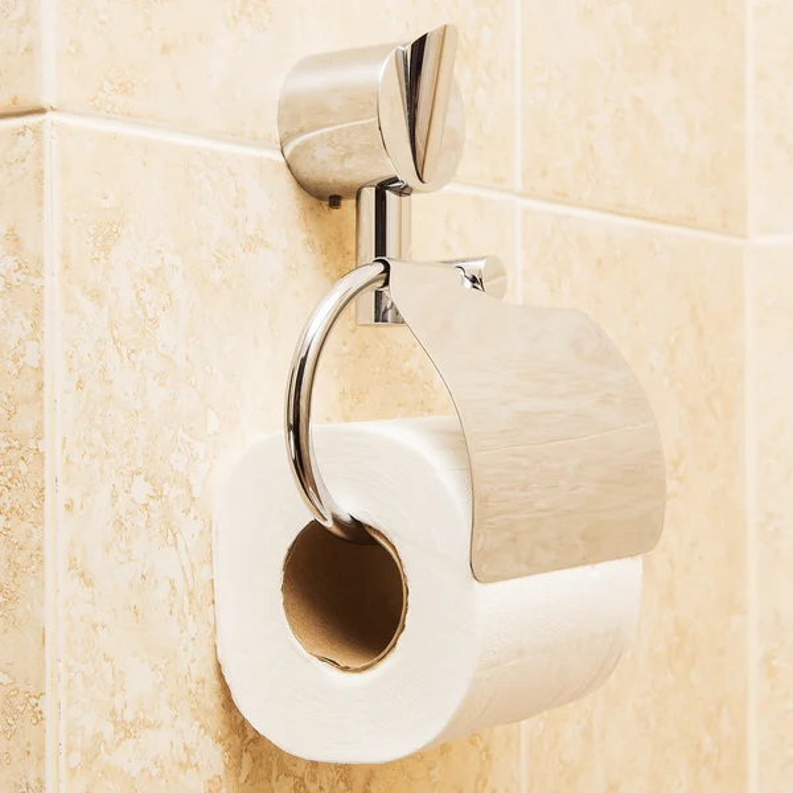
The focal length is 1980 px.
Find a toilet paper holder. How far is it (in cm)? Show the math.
Location: (473, 339)
Edges: (315, 57), (592, 561)
Apparent size = sqrt((592 - 315)**2 + (561 - 57)**2) = 575 px
True size ~ 15.8 cm
Depth = focal length * true size / apparent size = 1980 * 15.8 / 575 = 54.4 cm
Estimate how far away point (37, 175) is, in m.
0.505
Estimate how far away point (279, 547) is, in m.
0.534
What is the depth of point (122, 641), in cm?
52.1
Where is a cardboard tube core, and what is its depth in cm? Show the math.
Location: (344, 598)
Edges: (308, 525), (376, 662)
Apparent size = sqrt((376 - 308)**2 + (662 - 525)**2) = 153 px
True size ~ 4.3 cm
Depth = focal length * true size / apparent size = 1980 * 4.3 / 153 = 55.6 cm
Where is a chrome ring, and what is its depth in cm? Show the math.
Location: (304, 401)
Edges: (317, 522), (344, 276)
Apparent size = sqrt((344 - 317)**2 + (522 - 276)**2) = 247 px
True size ~ 6.4 cm
Depth = focal length * true size / apparent size = 1980 * 6.4 / 247 = 51.3 cm
